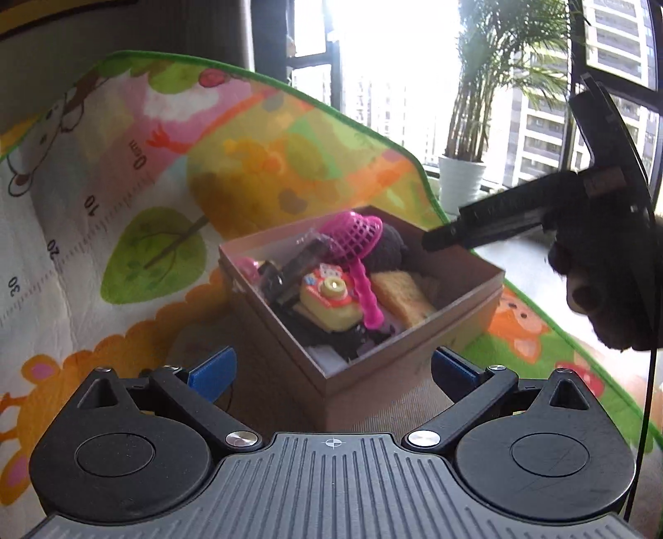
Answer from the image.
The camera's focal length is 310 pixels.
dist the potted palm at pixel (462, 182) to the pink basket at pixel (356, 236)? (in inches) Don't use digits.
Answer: sixty-six inches
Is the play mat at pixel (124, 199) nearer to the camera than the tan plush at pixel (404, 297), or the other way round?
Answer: the tan plush
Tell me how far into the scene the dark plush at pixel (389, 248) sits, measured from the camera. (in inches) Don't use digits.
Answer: twelve inches
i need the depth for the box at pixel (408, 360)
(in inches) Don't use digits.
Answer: eight inches
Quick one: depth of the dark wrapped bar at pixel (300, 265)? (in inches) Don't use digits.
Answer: eleven inches
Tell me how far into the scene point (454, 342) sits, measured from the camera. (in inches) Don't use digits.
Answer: nine inches
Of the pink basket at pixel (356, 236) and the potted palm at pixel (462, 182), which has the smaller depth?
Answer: the pink basket
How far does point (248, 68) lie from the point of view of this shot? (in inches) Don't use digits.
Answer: twenty-four inches
